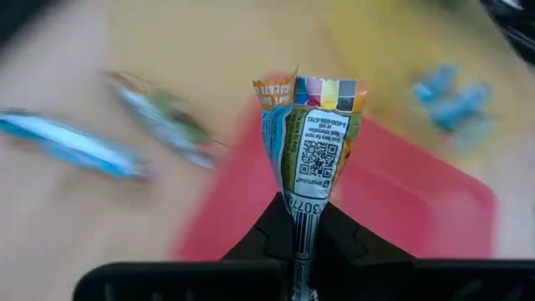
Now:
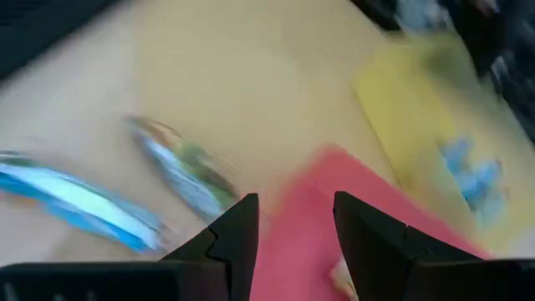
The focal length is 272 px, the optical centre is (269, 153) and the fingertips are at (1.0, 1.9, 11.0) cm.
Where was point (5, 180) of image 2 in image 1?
[6, 126]
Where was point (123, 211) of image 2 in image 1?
[103, 147]
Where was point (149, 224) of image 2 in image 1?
[128, 158]
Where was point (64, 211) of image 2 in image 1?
[56, 149]
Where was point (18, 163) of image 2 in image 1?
[14, 112]
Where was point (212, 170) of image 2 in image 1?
[180, 111]
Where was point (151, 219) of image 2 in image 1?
[130, 154]
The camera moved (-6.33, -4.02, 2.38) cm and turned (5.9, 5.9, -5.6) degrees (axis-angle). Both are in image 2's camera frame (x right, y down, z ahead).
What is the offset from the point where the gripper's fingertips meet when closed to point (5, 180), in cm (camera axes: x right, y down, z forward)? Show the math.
Match in image 1: (6, 126)
Lens distortion: small
Corrected for the turn = (6, 126) rotated by (-5.9, -5.9, 5.6) degrees = (-48, 123)
Parallax in y = 123 − 180 = -57 px
Pixels from centre = 123 − 153 = -30 px
Depth = (focal length × move down − pixels from centre × move ahead) / parallax = (272 × (-4.02) − (-30) × 2.38) / (-57) = (-1093.44 − (-71.4)) / (-57) = -1022.04 / (-57) = 17.9 cm
Right of the camera ≈ -17.7 cm
Down from the camera ≈ 1.8 cm
Offset = (right, down, depth) − fingertips = (-17.7, 1.8, 17.9) − (1.0, 1.9, 11.0) = (-18.7, -0.1, 6.9) cm
If I closed now, would that point be between the fingertips? no
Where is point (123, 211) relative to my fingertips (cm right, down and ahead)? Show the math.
Match in image 1: (103, 147)
Lens distortion: small
Corrected for the turn = (103, 147) rotated by (-5.9, -5.9, 5.6) degrees = (62, 157)
Parallax in x = 62 − 123 = -61 px
Pixels from centre = 62 − 269 = -207 px
Depth = (focal length × move right − pixels from centre × move ahead) / parallax = (272 × (-6.33) − (-207) × 2.38) / (-61) = (-1721.76 − (-492.66)) / (-61) = -1229.1 / (-61) = 20.1 cm
Right of the camera ≈ -10.9 cm
Down from the camera ≈ 4.4 cm
Offset = (right, down, depth) − fingertips = (-10.9, 4.4, 20.1) − (1.0, 1.9, 11.0) = (-11.9, 2.5, 9.1) cm
If I closed now, would that point be between the fingertips? no
